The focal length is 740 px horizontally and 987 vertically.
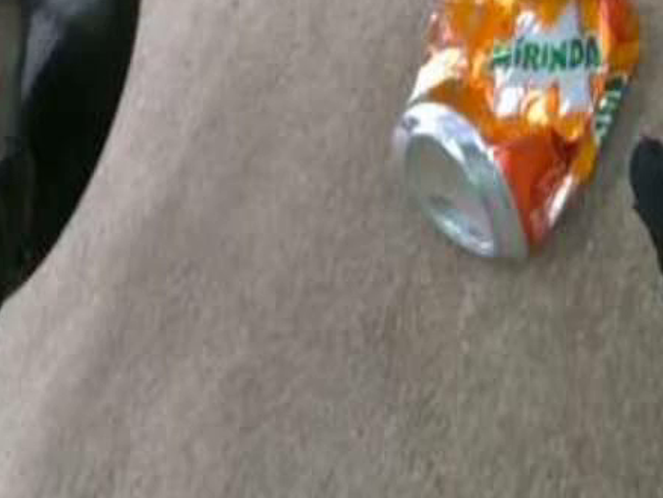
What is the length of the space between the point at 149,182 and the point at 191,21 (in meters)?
0.128

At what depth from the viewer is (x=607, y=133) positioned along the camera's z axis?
305 millimetres

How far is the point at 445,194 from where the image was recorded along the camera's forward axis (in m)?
0.310

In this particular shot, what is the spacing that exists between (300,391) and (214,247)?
128 millimetres

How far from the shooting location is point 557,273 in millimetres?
296

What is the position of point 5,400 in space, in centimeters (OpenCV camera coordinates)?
(-26.4, 9.2, 58.2)

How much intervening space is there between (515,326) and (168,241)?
0.917ft

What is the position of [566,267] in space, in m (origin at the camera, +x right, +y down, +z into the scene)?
(0.090, 0.005, 0.294)

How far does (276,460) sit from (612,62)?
20.0 cm

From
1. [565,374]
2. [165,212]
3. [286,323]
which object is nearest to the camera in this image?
[565,374]

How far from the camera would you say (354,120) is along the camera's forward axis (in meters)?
0.418

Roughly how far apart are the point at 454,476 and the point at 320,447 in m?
0.072

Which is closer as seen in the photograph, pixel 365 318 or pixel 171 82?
pixel 365 318

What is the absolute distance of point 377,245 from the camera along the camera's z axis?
0.369 m

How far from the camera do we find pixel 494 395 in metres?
0.295

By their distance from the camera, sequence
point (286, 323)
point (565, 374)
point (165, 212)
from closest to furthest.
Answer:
point (565, 374) → point (286, 323) → point (165, 212)

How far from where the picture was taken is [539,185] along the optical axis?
283 mm

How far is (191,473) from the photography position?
1.300 feet

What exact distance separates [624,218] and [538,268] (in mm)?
35

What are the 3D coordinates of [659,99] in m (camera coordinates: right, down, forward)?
(0.127, -0.044, 0.295)

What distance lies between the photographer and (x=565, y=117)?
0.953 ft

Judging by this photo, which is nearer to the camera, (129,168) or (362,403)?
(362,403)

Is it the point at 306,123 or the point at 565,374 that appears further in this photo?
the point at 306,123
